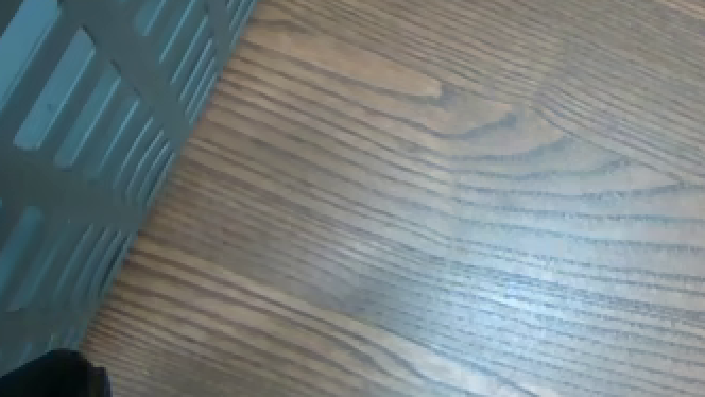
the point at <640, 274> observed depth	32.9 centimeters
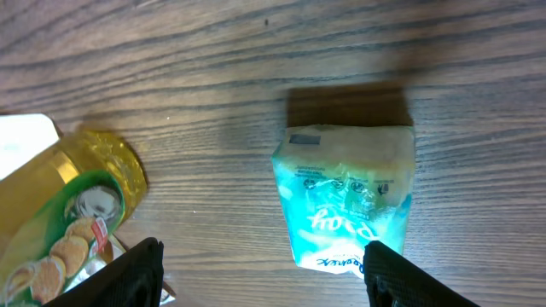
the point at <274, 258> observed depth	19.4 centimeters
